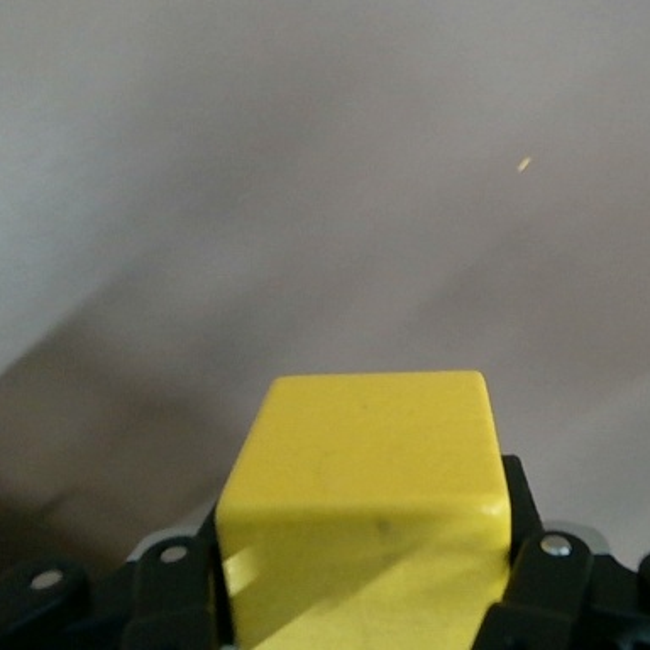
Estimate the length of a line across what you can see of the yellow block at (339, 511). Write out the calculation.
Physical span ≈ 4.9 cm
Opposite edges: (217, 511), (508, 511)
Apparent span = 508 - 217 = 291 px
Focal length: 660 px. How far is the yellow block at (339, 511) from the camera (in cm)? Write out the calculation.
Depth = focal length · physical span / apparent span = 660 · 4.9 / 291 = 11.1 cm
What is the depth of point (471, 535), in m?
0.108
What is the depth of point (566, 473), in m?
0.533
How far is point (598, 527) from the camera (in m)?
0.567
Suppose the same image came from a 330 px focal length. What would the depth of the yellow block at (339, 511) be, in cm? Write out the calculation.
Depth = focal length · physical span / apparent span = 330 · 4.9 / 291 = 5.6 cm
